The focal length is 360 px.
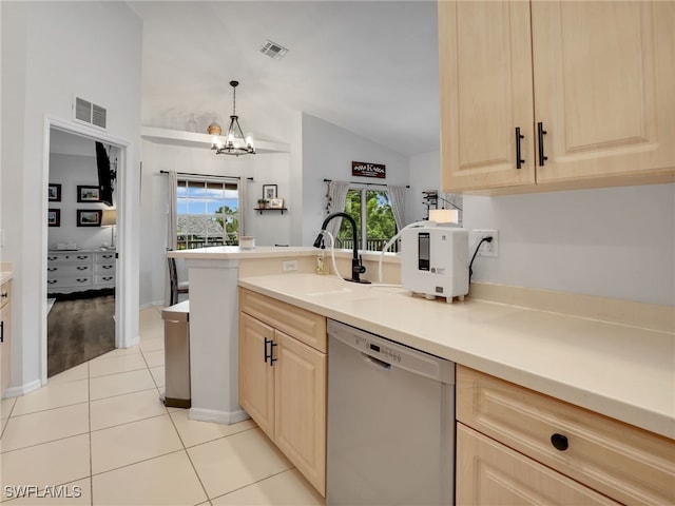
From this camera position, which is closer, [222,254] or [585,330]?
[585,330]

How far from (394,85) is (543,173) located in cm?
432

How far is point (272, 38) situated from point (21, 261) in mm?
3475

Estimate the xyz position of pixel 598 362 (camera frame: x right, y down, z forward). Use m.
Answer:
(0.61, 0.25, 0.83)

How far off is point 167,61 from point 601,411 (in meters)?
5.80

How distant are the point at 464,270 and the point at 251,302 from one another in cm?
118

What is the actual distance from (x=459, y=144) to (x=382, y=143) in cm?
622

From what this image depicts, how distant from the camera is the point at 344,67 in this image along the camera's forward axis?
464 cm

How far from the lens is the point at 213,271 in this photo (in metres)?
2.18

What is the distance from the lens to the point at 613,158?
2.95 feet

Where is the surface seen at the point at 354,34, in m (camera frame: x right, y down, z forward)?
(0.19, -2.43, 3.94)

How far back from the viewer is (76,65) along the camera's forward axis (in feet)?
10.2

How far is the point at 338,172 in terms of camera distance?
261 inches

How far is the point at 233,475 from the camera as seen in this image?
1.74 meters

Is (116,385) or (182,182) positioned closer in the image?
(116,385)

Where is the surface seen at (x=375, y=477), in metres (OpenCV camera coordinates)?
(0.13, 0.74, 1.17)

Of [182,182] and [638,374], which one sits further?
[182,182]

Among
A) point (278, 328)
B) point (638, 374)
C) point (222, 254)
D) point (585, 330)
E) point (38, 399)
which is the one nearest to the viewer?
point (638, 374)

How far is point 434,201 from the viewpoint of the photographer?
7.15 m

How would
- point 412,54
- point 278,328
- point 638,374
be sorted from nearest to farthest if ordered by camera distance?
point 638,374 < point 278,328 < point 412,54

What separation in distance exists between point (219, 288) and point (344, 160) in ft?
16.5

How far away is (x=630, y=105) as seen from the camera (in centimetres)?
87

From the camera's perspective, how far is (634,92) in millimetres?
863
